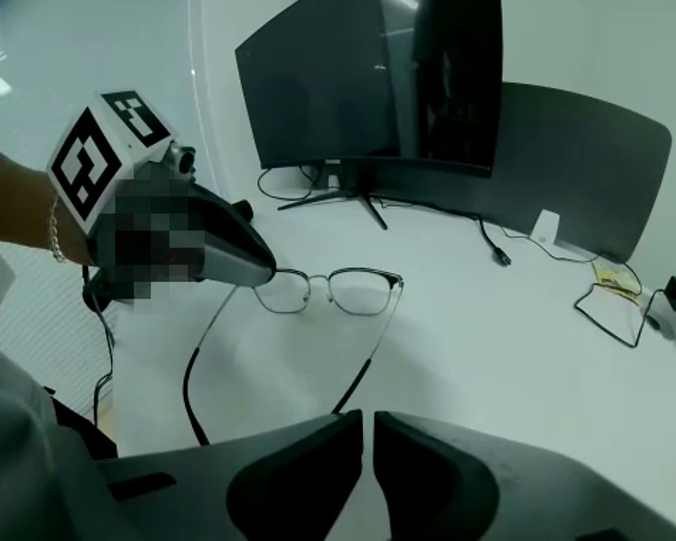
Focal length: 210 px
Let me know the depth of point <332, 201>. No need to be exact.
It's 572 mm away.
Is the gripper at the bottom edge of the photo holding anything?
No, there is nothing between the jaws of the gripper at the bottom edge.
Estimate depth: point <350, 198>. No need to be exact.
574 mm from the camera.
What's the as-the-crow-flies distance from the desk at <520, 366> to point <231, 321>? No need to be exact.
approx 285 mm
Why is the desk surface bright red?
The desk surface isn't red; it is white or pale.
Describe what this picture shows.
A pair of open eyeglasses lies on a pale desk in front of dark monitors and some black cables, while another hand-held gripper with black-and-white markers reaches in from the left.
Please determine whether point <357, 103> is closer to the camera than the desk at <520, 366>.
no
